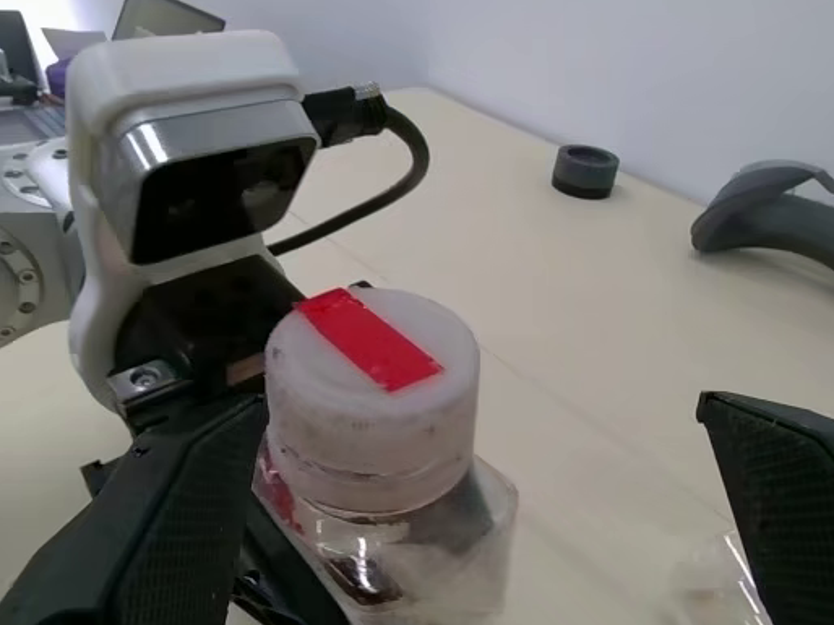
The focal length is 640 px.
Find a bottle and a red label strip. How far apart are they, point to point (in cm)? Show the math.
Bottle: at (372, 479), depth ≈ 10.9 cm
Red label strip: at (375, 346), depth ≈ 11.9 cm
Difference in the image plane ≈ 2.3 cm
Depth difference = 11.9 − 10.9 = 1.0 cm
Distance = √(difference in the image plane² + depth difference²) = √(2.3² + 1.0²) = 2.5 cm
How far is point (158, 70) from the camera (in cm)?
11.8
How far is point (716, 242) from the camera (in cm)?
55.2
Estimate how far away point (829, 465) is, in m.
0.072
